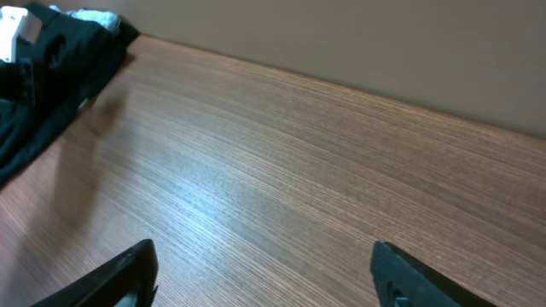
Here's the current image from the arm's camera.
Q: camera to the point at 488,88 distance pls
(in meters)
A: ~0.261 meters.
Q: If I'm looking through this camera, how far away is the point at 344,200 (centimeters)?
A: ~29.0 centimeters.
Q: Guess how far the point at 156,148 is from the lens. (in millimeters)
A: ~389 millimeters.
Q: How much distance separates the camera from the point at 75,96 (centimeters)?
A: ~47.0 centimeters.
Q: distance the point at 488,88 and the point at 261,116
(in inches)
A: ~9.8 inches.
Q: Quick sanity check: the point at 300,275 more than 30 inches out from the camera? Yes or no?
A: No.
